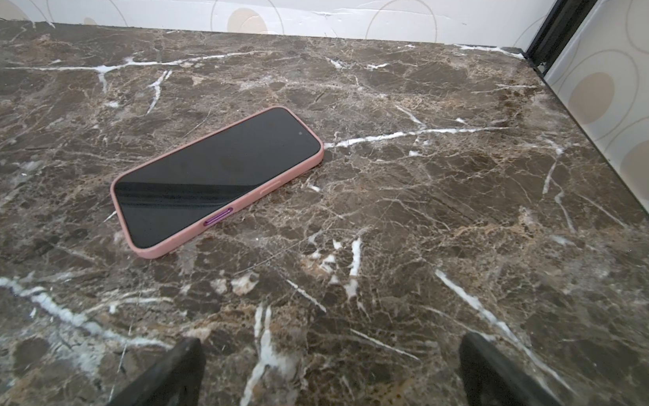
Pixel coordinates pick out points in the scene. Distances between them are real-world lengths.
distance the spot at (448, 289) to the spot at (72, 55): 44.3 cm
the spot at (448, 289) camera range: 16.7 cm
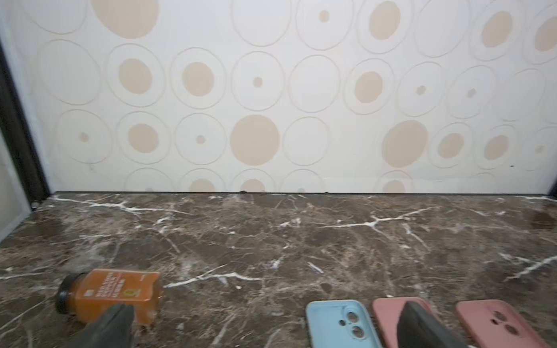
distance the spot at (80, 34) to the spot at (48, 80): 10.2 cm
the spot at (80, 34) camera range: 42.8 cm
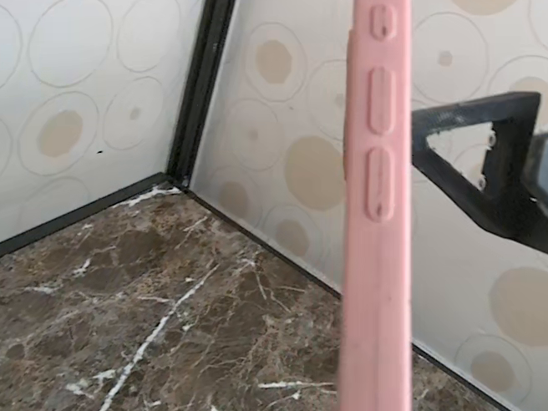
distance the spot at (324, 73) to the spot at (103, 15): 27.6 cm
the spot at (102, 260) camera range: 70.7 cm
